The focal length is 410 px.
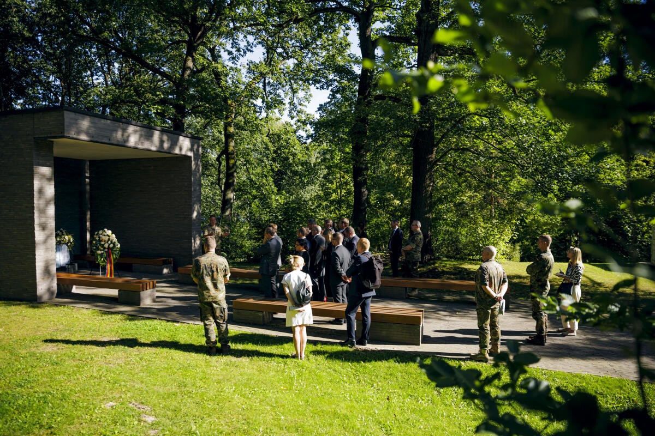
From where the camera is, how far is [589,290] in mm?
13789

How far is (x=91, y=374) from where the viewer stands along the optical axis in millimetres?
6242

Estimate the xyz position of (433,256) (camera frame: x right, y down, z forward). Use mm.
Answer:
(4577, 1659, 17719)

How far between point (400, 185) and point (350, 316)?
13520 mm

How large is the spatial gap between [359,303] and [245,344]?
7.57 feet

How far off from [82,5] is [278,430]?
68.3 feet

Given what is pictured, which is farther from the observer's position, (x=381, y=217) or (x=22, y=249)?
(x=381, y=217)

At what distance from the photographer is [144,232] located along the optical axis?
1609 centimetres

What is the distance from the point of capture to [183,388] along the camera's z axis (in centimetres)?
588

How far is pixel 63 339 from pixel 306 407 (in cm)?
535

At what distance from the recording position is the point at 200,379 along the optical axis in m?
6.19

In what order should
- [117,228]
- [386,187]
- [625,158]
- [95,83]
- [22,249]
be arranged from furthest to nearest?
1. [95,83]
2. [386,187]
3. [117,228]
4. [22,249]
5. [625,158]

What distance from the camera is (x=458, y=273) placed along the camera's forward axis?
50.3 ft

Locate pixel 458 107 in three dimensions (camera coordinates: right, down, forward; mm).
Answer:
(4436, -3754, 13891)

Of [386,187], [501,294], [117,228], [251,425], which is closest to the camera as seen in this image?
[251,425]

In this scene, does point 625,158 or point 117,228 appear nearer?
point 625,158

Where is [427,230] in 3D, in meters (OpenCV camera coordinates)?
(3.98, 0.49, 16.44)

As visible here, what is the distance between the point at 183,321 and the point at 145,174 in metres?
8.75

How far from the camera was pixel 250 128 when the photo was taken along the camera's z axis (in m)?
21.8

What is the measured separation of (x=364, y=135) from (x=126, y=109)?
1249 centimetres

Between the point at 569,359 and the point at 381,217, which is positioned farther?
the point at 381,217

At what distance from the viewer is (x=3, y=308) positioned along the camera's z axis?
9.94 metres

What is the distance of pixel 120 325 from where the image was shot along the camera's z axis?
28.8 ft
